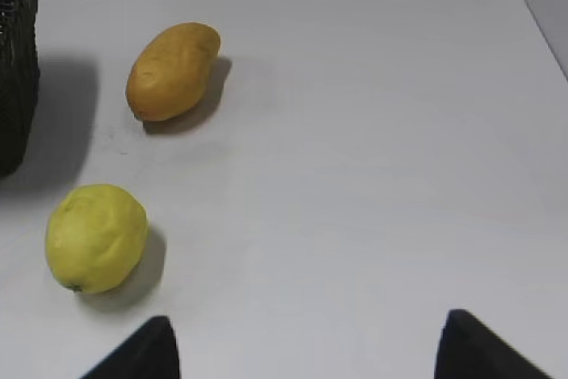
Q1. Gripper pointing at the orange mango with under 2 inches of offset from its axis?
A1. No.

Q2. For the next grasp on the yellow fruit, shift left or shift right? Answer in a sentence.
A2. I'm going with left.

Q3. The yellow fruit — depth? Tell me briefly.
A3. Looks like 13.3 inches.

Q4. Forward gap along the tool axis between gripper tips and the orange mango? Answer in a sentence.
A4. It's 14.2 inches.

